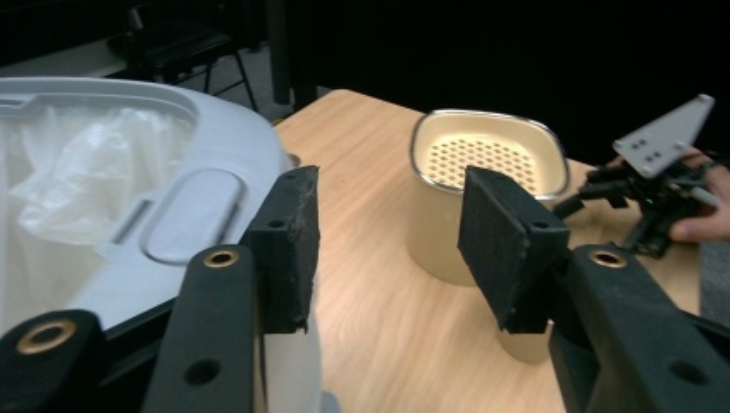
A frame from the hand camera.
From the perforated canister at (438, 224) to the spot at (260, 167) it is 24 centimeters.
The scene depth at the perforated canister at (438, 224) is 35 centimeters.
As for the spot at (298, 16) and the spot at (197, 85), the farther away is the spot at (197, 85).
Of the two, the spot at (260, 167) and the spot at (400, 240), the one nearest the camera is the spot at (260, 167).
